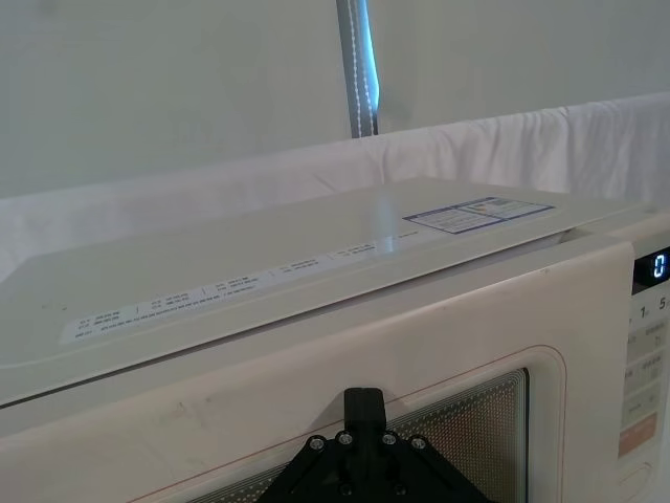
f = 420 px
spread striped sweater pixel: spread striped sweater not visible
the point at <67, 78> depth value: 628mm
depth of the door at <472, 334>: 192mm
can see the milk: no
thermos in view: no
